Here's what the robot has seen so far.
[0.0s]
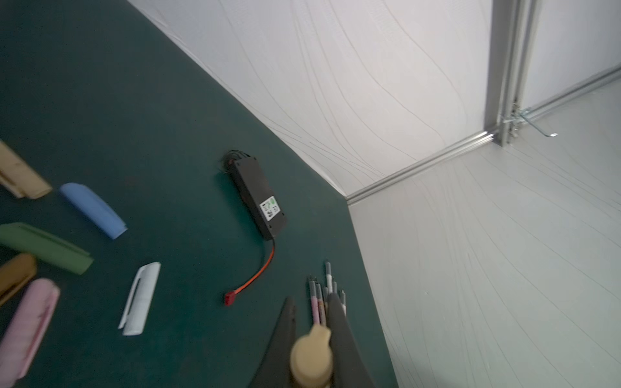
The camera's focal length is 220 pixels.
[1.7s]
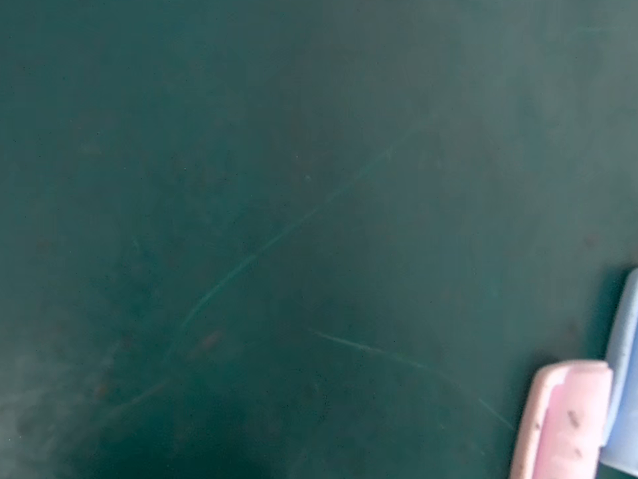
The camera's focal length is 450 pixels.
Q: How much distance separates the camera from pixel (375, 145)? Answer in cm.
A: About 11.6cm
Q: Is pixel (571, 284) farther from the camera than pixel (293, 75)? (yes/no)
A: Yes
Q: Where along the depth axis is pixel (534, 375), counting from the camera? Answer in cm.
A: About 13.2cm
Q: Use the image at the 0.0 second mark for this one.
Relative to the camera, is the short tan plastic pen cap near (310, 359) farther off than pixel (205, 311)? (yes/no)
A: No
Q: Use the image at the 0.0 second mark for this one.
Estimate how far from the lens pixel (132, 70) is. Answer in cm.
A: About 30.1cm
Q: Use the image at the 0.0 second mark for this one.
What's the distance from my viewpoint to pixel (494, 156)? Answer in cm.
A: About 72.8cm
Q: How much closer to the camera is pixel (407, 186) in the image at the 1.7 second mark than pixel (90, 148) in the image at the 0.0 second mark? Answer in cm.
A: 10.2cm
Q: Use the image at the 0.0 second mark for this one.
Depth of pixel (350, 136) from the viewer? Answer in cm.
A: About 67.1cm
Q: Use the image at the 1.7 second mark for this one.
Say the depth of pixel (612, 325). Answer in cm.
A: About 14.5cm
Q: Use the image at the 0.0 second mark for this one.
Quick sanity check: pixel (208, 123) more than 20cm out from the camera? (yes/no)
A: Yes
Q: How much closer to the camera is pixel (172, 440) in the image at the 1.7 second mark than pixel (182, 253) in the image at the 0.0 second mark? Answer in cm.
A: 16.8cm
